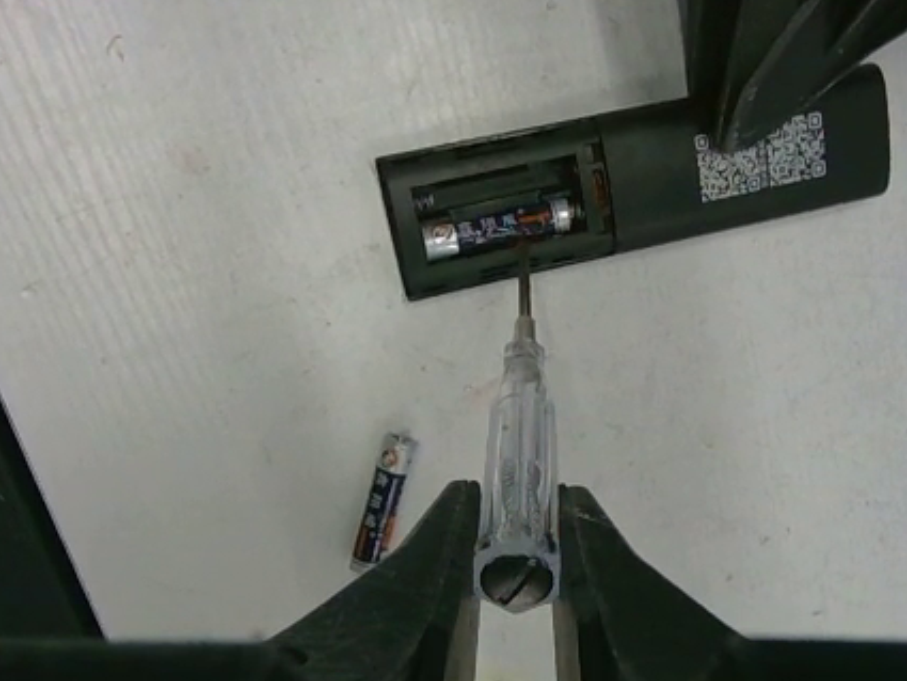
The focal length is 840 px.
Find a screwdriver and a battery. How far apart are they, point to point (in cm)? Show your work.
Screwdriver: at (519, 511), depth ≈ 12.4 cm
Battery: at (543, 218), depth ≈ 23.3 cm
Gap in the image plane ≈ 6.6 cm
Depth gap = 23.3 − 12.4 = 10.9 cm
Total distance = √(gap in the image plane² + depth gap²) = √(6.6² + 10.9²) = 12.7 cm
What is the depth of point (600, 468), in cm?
26.8
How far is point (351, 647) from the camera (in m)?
0.076
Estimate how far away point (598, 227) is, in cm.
23.7
